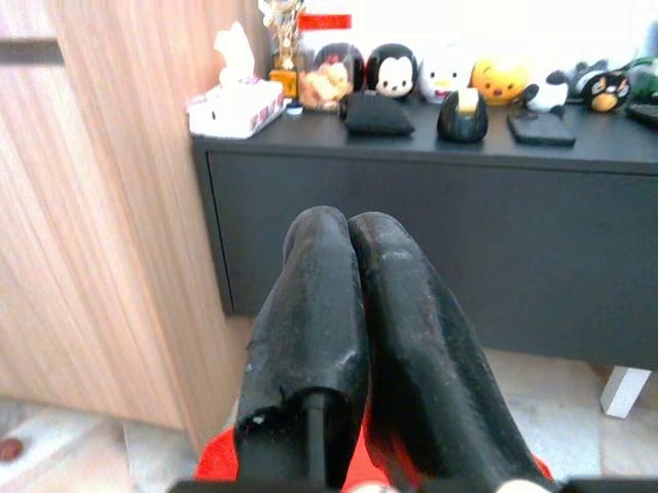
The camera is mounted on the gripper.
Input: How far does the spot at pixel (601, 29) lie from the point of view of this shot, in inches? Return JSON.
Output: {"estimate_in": 30.8}
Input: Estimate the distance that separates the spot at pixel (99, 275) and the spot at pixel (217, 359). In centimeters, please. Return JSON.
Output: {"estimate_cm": 28.9}
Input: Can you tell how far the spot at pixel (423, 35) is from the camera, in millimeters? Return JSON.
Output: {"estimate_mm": 844}
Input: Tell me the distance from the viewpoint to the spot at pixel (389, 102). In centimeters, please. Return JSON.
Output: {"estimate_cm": 68.0}
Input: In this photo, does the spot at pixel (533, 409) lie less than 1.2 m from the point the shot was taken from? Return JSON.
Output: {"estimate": true}
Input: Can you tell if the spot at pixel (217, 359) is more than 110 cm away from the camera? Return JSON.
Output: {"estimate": false}
